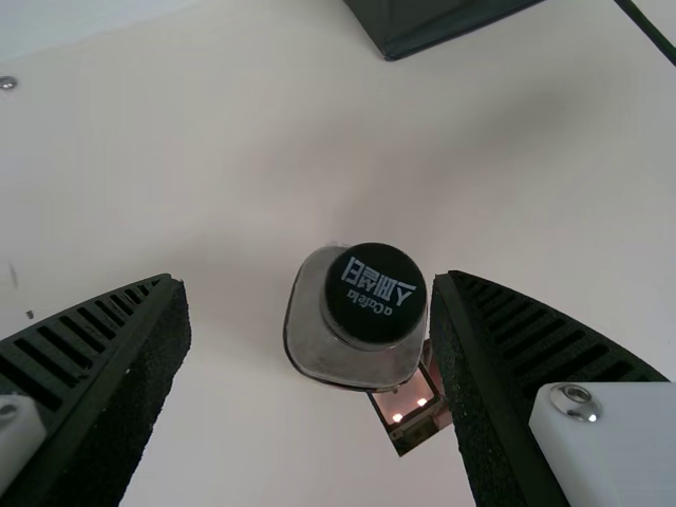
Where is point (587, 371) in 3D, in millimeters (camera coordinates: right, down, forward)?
(48, 24, 79)

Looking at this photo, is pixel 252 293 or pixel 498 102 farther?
pixel 498 102

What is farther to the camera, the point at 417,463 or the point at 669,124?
the point at 669,124

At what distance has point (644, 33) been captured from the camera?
1.453 feet

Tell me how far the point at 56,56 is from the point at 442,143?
35.1 centimetres

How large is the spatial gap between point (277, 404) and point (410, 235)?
0.543 feet

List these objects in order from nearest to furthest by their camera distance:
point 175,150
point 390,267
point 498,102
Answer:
point 390,267 → point 175,150 → point 498,102

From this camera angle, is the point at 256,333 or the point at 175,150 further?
the point at 175,150

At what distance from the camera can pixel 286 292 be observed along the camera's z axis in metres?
0.315

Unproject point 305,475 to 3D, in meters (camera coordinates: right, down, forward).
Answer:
(-0.022, 0.154, 0.277)

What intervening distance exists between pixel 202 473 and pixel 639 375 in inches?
10.81

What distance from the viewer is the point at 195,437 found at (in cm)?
27.7

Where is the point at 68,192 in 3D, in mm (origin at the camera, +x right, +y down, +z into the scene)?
(-214, -43, 323)

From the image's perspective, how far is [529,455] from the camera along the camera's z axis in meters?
0.064

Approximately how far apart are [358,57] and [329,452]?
1.122 ft

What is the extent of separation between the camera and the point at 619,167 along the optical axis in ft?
1.254

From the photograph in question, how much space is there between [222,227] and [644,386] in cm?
29.7

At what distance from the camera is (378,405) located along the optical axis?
0.969ft

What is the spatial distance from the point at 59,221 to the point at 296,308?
24.0cm

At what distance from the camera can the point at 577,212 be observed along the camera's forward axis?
0.362 metres

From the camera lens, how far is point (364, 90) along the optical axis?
381 millimetres

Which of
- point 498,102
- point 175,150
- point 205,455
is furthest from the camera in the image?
point 498,102

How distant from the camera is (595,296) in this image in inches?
13.31
